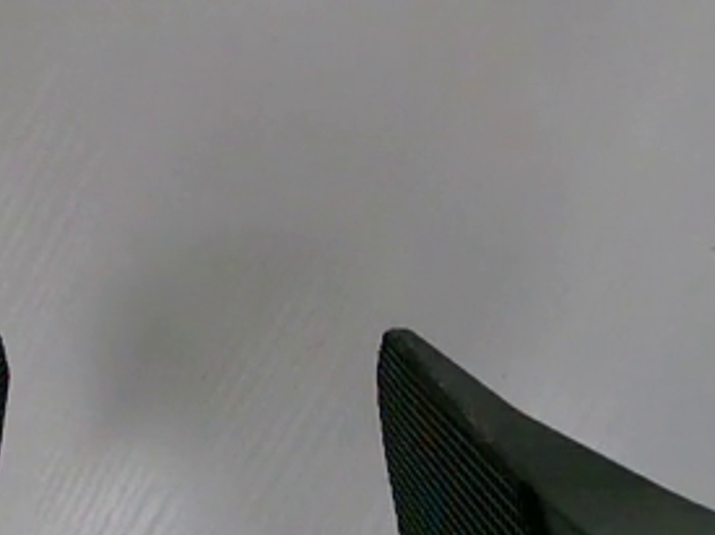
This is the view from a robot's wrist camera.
Question: Say the depth of pixel (357,414). In centimeters, please. Digits only.
Answer: 29

Question: is the camera less than 20 cm away from pixel (549,351)
Answer: No.

Question: i need the depth for pixel (666,224)
In centimeters, please. Digits only.
Answer: 30

Question: How much distance separates the camera from pixel (271,74) in centimeters? Digits only.
Answer: 29

Question: How far apart are pixel (165,419) and pixel (6,27) in real space, point to point in centimeters? Digits only.
Answer: 12

Question: Along the viewing direction, how far away is pixel (6,27) in centimeters? Digits only.
Answer: 28

Question: Depth estimate for pixel (310,307), please. In centimeters, please. Digits only.
Answer: 29

Question: Quick one: depth of pixel (165,419) in centimeters? Digits only.
Answer: 28

